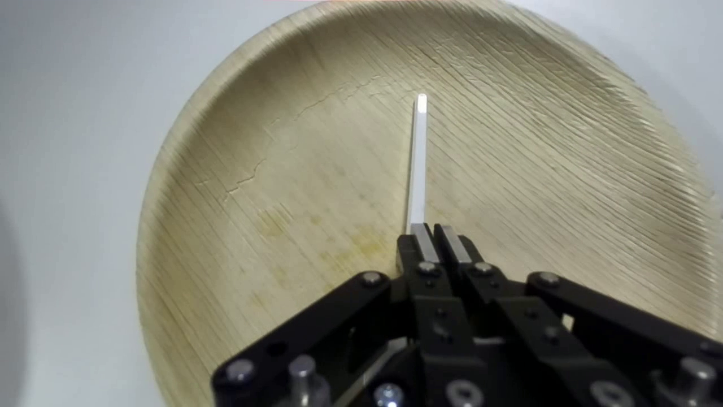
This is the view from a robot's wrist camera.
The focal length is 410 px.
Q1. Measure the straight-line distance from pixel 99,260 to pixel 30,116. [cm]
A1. I'd say 8.9 cm.

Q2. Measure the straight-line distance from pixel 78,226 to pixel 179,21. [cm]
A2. I'd say 12.1 cm.

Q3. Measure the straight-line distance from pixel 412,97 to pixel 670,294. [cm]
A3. I'd say 14.5 cm.

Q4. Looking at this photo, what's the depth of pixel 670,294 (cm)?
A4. Somewhere near 18.2 cm.

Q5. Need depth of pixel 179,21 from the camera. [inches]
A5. It's roughly 8.8 in from the lens.

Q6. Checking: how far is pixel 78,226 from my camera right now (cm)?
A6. Roughly 21.4 cm.

